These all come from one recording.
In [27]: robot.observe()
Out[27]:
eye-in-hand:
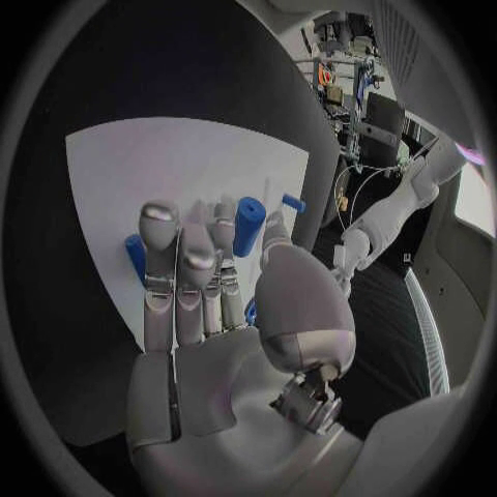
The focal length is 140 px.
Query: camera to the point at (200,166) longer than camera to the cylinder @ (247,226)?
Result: No
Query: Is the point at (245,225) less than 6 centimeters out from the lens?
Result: No
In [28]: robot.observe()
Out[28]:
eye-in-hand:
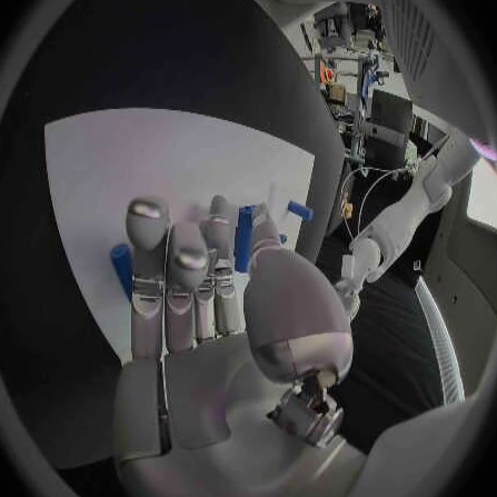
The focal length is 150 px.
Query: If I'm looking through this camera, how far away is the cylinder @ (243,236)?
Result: Around 15.2 centimeters
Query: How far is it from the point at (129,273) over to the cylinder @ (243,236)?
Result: Around 10.7 centimeters
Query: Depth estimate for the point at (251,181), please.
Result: Around 16.8 centimeters
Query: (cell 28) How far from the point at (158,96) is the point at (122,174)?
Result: Around 5.1 centimeters
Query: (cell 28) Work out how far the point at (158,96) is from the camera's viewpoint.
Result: Around 7.1 centimeters
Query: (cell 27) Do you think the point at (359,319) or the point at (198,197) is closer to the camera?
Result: The point at (198,197)
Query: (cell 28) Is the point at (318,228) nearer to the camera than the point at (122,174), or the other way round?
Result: The point at (122,174)
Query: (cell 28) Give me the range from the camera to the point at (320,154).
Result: Around 31.1 centimeters
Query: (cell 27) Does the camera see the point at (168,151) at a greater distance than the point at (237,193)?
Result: No
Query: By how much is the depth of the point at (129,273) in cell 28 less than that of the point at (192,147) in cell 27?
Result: 2.5 centimeters
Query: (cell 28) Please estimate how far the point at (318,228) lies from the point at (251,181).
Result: Around 42.8 centimeters
